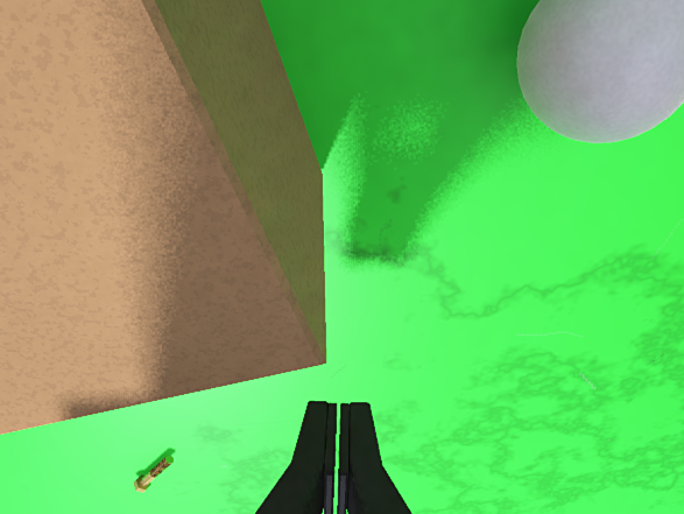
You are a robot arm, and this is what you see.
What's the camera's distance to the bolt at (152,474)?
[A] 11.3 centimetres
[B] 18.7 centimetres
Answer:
B
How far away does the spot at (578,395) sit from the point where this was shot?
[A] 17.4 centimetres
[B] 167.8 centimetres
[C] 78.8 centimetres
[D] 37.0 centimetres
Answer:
A
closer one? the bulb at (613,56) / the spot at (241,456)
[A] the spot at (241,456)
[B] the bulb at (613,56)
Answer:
B
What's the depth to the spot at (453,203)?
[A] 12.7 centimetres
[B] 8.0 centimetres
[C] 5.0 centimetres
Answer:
A
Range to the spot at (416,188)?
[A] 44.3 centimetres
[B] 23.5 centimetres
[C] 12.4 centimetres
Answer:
C
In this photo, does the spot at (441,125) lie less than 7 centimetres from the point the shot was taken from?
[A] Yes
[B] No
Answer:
B
